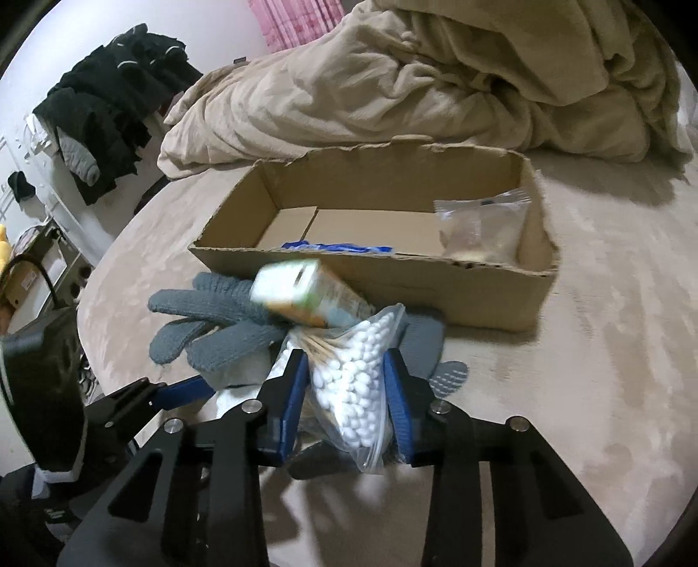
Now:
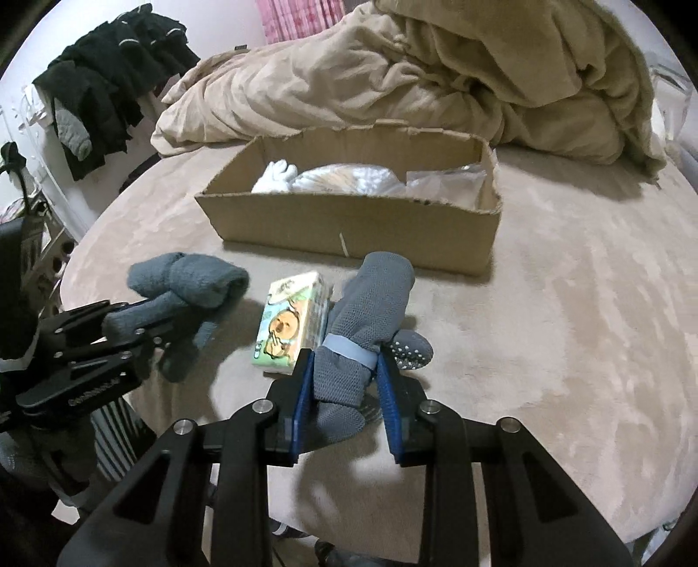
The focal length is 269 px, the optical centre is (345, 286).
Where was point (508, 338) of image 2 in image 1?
[551, 407]
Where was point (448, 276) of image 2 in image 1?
[488, 334]
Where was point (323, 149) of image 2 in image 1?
[333, 175]
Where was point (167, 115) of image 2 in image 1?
[170, 137]
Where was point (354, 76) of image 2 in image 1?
[361, 83]
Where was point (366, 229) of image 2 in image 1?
[391, 289]
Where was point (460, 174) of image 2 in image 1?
[499, 205]
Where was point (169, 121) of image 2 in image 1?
[172, 144]
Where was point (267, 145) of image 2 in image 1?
[268, 172]
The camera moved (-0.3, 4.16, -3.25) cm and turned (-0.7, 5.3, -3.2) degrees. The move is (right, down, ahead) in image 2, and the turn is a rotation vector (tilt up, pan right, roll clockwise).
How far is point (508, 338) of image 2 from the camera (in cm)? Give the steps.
Match in image 1: (551, 407)
Lens distortion: too large to triangulate
Depth by eye: about 15.6 cm
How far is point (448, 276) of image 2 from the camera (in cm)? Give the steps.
Match in image 1: (488, 334)
Lens distortion: too large to triangulate
Depth by eye: about 19.7 cm
